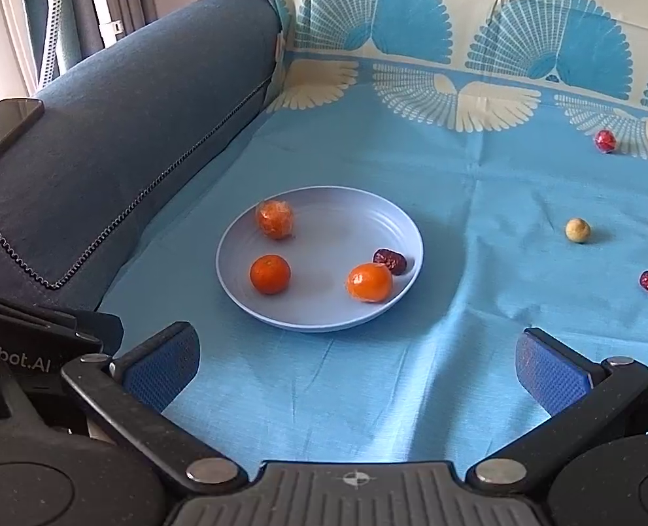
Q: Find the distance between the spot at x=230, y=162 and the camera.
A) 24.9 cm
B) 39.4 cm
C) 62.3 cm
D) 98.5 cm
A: C) 62.3 cm
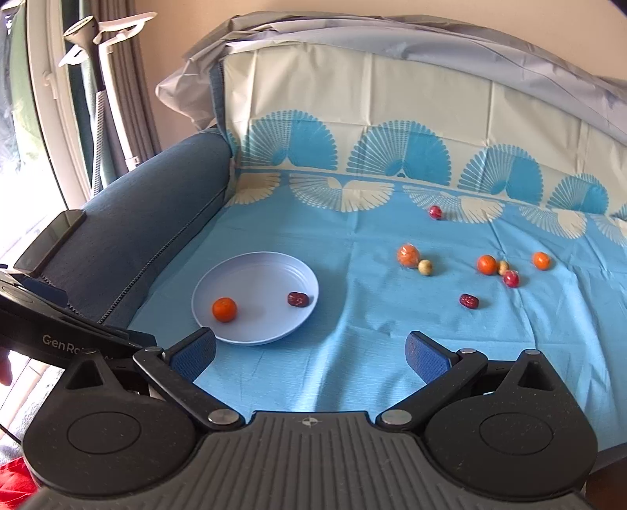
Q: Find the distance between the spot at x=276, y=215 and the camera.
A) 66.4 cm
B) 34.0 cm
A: A) 66.4 cm
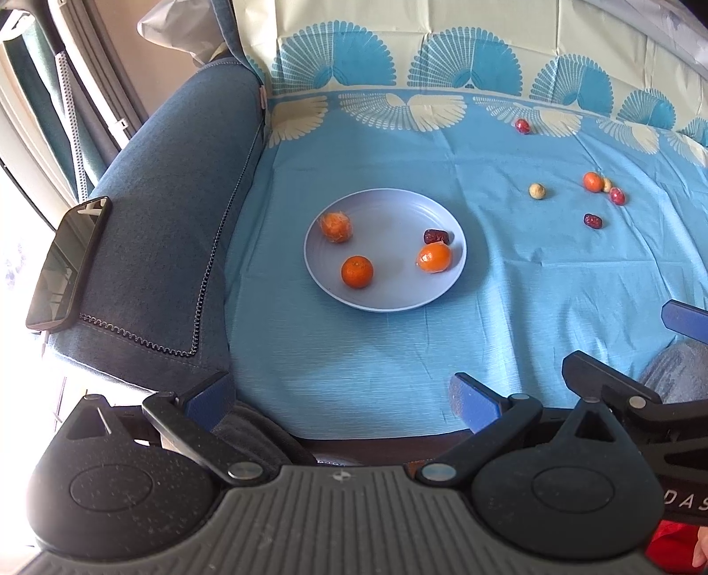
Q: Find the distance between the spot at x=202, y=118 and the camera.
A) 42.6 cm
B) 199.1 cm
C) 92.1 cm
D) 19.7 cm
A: A) 42.6 cm
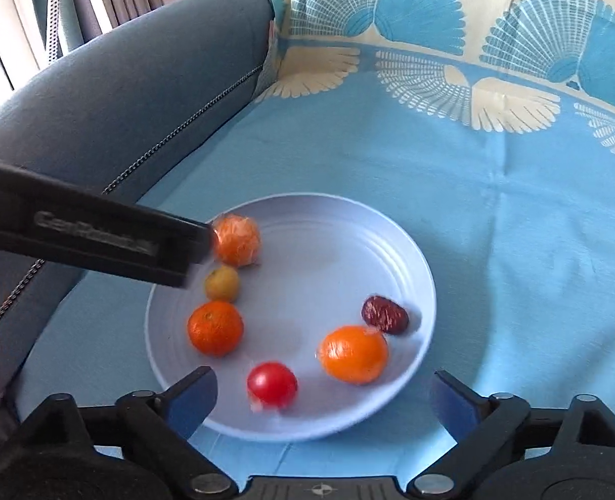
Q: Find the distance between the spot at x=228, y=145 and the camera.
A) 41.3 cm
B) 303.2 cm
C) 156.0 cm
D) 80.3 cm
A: A) 41.3 cm
